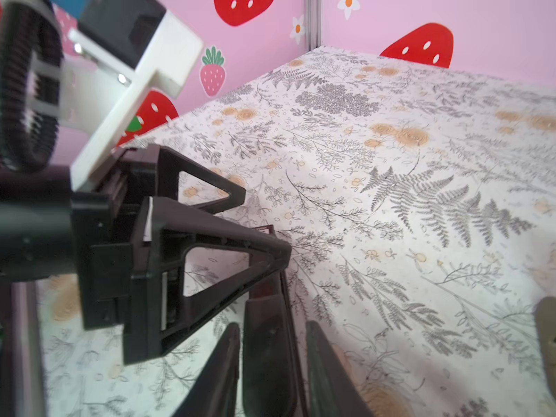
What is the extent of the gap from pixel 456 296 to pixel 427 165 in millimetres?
160

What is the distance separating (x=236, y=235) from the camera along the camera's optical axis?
0.365 ft

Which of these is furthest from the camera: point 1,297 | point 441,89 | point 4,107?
point 441,89

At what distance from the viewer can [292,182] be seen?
307mm

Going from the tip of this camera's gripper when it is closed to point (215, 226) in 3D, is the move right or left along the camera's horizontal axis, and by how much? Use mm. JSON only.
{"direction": "left", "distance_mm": 24}

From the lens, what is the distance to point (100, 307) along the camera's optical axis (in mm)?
105

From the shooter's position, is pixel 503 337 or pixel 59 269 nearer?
pixel 59 269

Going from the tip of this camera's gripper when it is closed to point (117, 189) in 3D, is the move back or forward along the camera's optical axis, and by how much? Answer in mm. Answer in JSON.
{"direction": "forward", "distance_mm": 18}

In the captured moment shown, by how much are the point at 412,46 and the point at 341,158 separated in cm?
38.7

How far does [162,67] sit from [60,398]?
0.246 metres

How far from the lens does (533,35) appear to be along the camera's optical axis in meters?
0.382

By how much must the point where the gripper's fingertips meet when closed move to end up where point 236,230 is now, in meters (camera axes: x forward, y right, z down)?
(0.017, -0.017, -0.038)

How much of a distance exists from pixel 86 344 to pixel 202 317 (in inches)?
6.78

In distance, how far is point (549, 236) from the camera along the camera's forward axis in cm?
22.2

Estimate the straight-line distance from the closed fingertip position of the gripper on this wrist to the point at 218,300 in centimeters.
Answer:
3.7

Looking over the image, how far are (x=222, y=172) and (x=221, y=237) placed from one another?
245 mm

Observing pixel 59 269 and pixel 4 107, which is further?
pixel 59 269

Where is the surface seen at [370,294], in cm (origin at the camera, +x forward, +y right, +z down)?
(20.7, 8.0, 7.0)

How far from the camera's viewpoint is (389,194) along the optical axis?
0.904 ft

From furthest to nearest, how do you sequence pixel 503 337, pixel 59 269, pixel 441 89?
pixel 441 89
pixel 503 337
pixel 59 269

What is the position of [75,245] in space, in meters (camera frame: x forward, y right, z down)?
(0.093, -0.082, 0.014)

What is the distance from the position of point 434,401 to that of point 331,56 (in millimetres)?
631

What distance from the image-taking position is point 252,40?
0.563m

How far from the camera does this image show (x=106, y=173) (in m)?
0.115

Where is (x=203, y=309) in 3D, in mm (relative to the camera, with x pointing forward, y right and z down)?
(116, -37, 46)

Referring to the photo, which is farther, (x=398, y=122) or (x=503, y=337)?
(x=398, y=122)

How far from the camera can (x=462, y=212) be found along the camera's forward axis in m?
0.249
